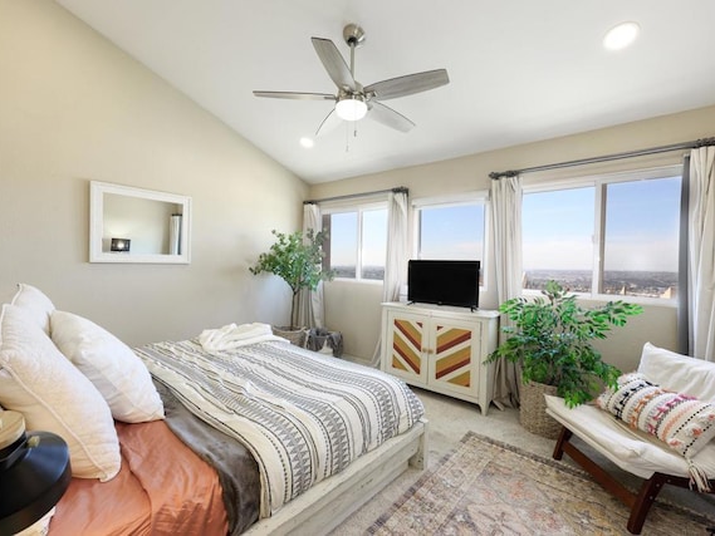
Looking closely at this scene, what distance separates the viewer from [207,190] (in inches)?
148

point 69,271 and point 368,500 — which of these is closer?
point 368,500

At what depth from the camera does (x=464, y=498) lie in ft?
6.19

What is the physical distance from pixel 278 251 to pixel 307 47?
7.15 ft

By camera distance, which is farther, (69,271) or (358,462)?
(69,271)

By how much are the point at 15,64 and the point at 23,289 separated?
2.11 m

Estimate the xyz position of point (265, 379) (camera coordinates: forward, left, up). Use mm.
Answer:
(1930, 528, -641)

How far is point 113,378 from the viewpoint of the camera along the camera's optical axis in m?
1.31

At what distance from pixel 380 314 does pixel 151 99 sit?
3.33 metres

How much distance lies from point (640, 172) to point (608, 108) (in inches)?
22.6

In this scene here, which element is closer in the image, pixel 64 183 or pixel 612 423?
pixel 612 423

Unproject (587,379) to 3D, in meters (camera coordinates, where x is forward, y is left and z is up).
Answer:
(2.65, -1.79, -0.87)

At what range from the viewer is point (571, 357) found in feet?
8.02

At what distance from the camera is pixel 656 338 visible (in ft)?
8.56

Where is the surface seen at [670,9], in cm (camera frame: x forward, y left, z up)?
(186, -170, 141)

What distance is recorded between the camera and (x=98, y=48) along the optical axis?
9.65 feet

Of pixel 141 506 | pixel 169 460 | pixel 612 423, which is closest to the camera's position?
pixel 141 506

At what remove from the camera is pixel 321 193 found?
4856mm

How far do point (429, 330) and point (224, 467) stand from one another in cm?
243

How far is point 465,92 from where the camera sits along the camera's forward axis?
2698mm

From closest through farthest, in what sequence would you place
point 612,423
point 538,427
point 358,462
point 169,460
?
1. point 169,460
2. point 358,462
3. point 612,423
4. point 538,427

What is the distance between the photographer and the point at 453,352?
3.16 metres

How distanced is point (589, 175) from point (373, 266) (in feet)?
8.09
